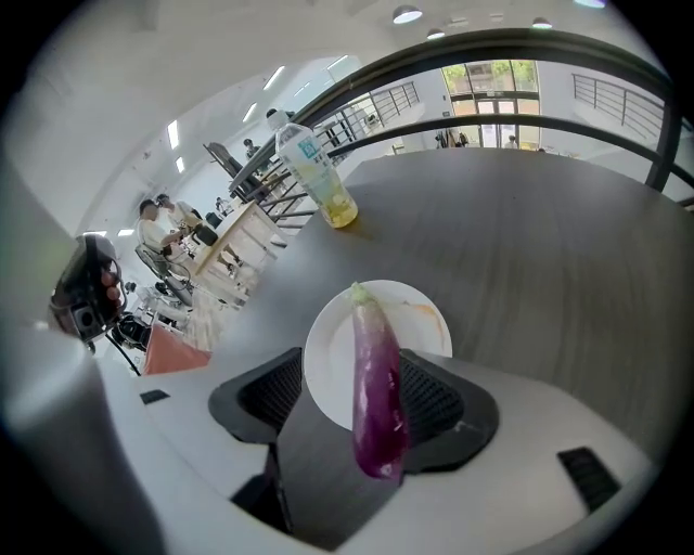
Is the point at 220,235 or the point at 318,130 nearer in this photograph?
the point at 220,235

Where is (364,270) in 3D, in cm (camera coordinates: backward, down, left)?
(-22.3, -0.1, -2.3)

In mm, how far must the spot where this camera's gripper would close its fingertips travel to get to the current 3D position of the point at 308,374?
85

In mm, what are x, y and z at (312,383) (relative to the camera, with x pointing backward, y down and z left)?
(-149, 117, 37)

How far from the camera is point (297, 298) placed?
10.15 inches

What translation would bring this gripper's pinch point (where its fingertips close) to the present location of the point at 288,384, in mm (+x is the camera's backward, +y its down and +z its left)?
(32, 7, 25)

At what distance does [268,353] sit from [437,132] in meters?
7.712

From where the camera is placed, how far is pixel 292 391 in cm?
7.7

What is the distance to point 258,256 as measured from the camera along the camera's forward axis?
8.788ft

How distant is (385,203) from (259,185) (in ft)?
6.699

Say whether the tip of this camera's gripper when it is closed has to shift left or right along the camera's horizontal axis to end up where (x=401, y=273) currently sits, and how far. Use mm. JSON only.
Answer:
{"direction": "right", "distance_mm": 71}

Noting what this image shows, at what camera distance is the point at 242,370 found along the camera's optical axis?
0.225m

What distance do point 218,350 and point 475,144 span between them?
27.162ft

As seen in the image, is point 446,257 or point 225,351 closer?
point 446,257

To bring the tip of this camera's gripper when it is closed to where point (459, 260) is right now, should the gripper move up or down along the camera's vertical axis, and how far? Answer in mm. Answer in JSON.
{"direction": "up", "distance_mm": 65}

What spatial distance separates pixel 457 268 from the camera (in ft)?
0.522

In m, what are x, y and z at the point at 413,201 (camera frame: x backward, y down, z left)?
(-0.256, -0.120, -0.111)

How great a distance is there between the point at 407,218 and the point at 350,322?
176mm

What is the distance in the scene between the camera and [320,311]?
0.721 ft

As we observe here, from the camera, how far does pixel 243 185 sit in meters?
1.638

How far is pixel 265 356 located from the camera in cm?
22.0

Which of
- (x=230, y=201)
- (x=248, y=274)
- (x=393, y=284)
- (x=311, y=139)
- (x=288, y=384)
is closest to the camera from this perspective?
(x=288, y=384)

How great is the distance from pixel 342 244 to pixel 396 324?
17.1 cm

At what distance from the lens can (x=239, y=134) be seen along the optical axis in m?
3.757

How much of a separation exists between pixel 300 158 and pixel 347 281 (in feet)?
0.629

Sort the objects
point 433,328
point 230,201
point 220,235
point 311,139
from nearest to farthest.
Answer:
point 433,328, point 311,139, point 220,235, point 230,201
